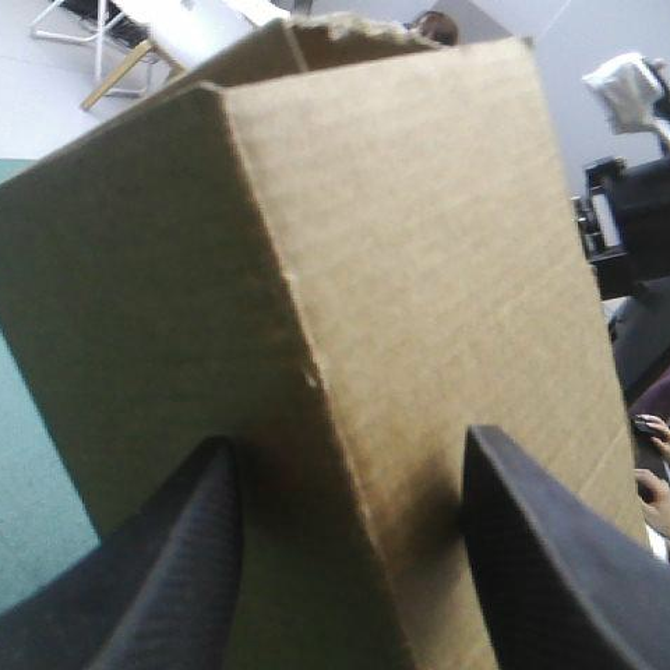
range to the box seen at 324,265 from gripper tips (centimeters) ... 4
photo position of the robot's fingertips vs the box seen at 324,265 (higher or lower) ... lower
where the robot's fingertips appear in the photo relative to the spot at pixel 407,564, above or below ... above
